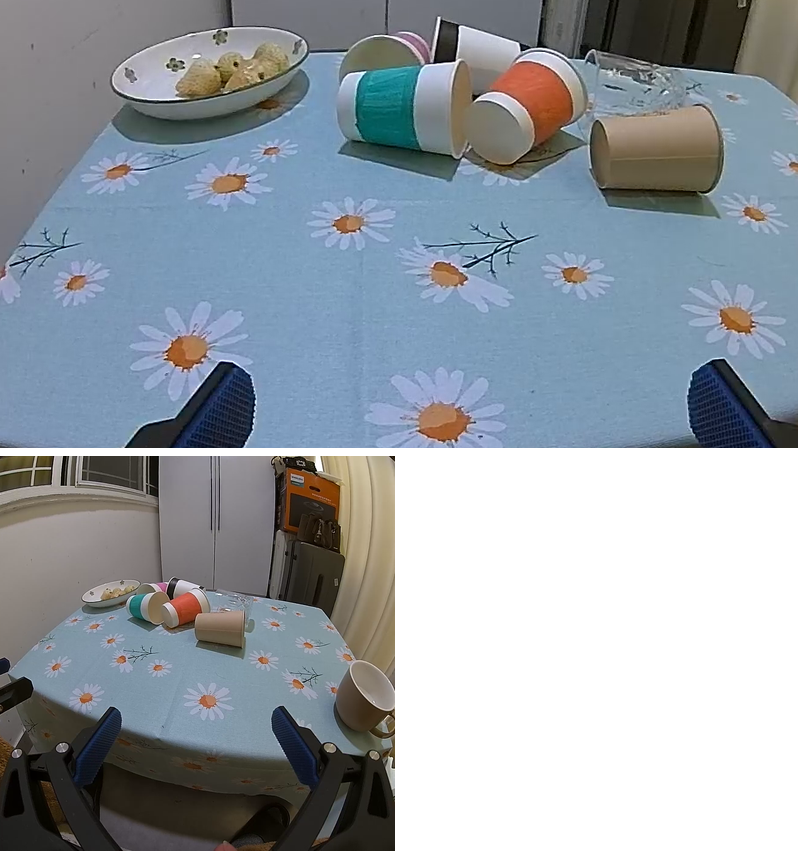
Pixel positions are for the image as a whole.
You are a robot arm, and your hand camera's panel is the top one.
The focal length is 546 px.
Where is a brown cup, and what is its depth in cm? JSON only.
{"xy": [656, 146], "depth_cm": 36.6}
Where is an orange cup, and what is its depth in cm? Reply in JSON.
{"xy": [529, 107], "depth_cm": 39.0}
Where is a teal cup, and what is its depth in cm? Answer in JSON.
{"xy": [403, 108], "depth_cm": 37.9}
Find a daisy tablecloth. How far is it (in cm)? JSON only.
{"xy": [383, 313], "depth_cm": 27.9}
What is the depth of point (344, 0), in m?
1.564
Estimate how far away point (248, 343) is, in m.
0.252
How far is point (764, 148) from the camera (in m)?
0.494
